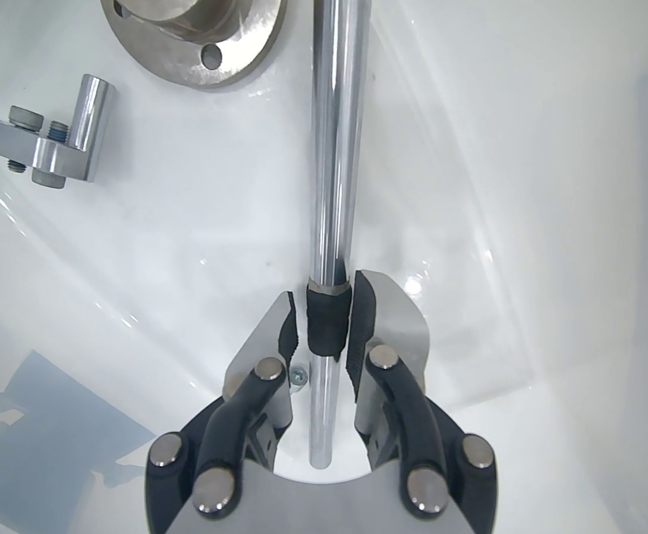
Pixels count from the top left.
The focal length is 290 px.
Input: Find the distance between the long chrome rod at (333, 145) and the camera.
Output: approx. 98 millimetres
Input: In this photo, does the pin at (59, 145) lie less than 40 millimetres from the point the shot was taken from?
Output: nope
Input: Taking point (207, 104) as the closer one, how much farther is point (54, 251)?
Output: approx. 33 millimetres
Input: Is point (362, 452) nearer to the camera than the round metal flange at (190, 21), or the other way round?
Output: the round metal flange at (190, 21)
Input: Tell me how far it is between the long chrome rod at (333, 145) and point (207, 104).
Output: approx. 48 millimetres
